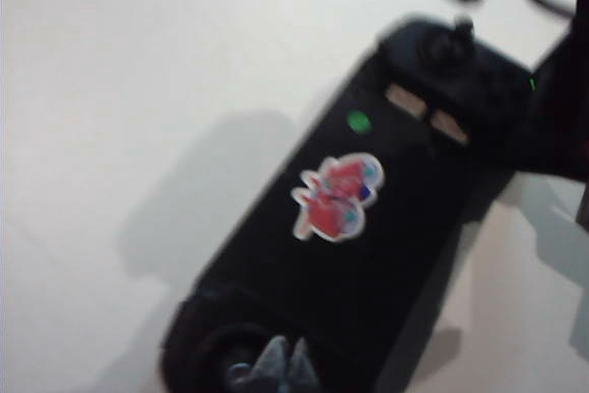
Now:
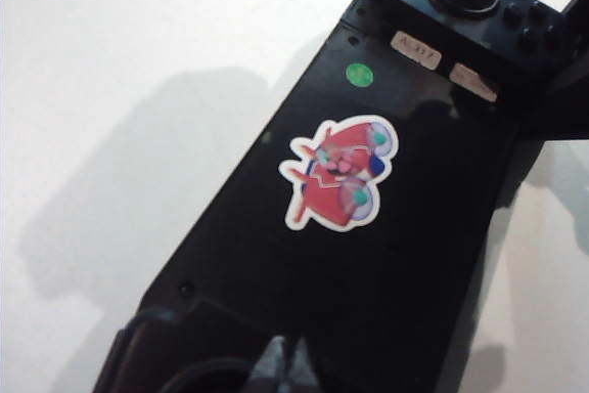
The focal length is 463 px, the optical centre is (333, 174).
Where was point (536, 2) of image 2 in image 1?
[507, 63]
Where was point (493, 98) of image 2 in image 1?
[464, 139]
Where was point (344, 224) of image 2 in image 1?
[335, 236]
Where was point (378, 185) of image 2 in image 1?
[365, 208]
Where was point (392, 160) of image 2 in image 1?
[376, 188]
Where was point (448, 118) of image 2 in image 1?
[426, 156]
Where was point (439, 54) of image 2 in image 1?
[423, 103]
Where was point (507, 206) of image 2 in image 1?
[478, 220]
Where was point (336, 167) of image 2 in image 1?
[333, 193]
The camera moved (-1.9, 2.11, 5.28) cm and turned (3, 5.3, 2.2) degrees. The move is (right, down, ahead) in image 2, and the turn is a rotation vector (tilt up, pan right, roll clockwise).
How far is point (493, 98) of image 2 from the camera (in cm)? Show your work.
In image 1: (464, 139)
Lens distortion: small
With the camera's turn undone = (464, 139) rotated by (-3, -5.3, -2.2) degrees = (418, 160)
Shift in x = 418 - 493 = -75 px
Pixels from centre = 418 - 333 = 85 px
Depth = (focal length × move right - pixels from centre × move ahead) / shift = (463 × (-1.9) - 85 × 5.28) / (-75) = (-879.7 - 448.8) / (-75) = -1328.5 / (-75) = 17.7 cm
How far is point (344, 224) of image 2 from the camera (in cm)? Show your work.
In image 1: (335, 236)
Lens distortion: small
With the camera's turn undone = (335, 236) rotated by (-3, -5.3, -2.2) degrees = (295, 262)
Shift in x = 295 - 344 = -49 px
Pixels from centre = 295 - 333 = -38 px
Depth = (focal length × move right - pixels from centre × move ahead) / shift = (463 × (-1.9) - (-38) × 5.28) / (-49) = (-879.7 - (-200.64)) / (-49) = -679.06 / (-49) = 13.9 cm
